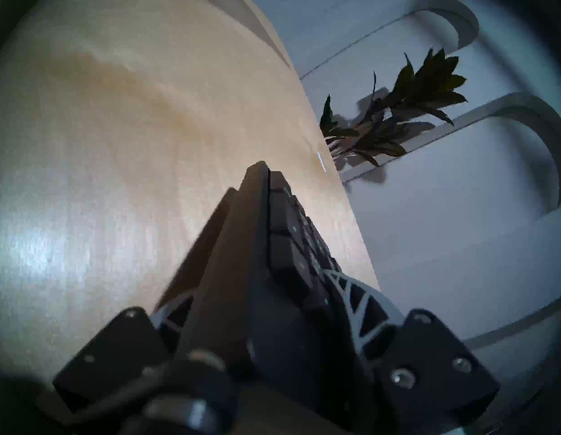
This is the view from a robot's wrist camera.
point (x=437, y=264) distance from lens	123.6 cm.
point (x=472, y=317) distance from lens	107.0 cm.
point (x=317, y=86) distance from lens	206.5 cm.
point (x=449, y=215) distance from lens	136.7 cm.
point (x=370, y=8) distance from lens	165.0 cm.
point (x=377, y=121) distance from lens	139.0 cm.
